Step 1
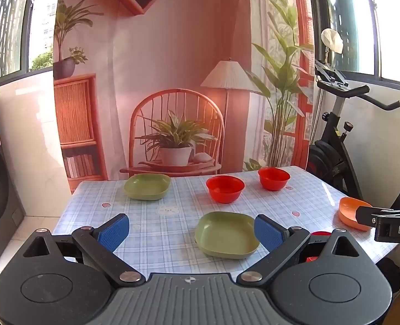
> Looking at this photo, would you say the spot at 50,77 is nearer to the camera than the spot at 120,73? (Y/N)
N
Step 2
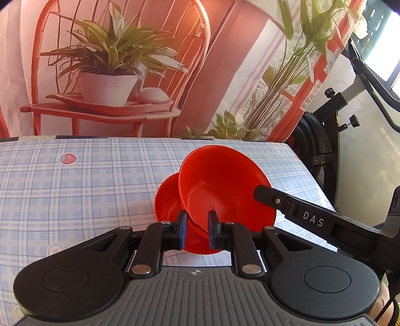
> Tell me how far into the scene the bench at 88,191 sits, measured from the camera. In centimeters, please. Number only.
22
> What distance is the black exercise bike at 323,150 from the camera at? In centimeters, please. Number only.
66
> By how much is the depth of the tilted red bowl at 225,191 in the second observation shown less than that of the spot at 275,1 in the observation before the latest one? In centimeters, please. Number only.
44
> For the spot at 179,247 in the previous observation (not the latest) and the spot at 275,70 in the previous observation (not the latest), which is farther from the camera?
spot at 275,70 in the previous observation (not the latest)
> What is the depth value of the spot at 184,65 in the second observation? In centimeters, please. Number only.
38
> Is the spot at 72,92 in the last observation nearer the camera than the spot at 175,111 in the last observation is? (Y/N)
Y
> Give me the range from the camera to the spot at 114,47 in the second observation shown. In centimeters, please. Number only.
28
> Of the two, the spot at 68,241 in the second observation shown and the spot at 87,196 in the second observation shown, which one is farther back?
spot at 87,196 in the second observation shown
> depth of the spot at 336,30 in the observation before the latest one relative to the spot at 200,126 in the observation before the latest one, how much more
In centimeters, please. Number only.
27
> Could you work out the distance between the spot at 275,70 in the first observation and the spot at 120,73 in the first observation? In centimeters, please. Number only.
63
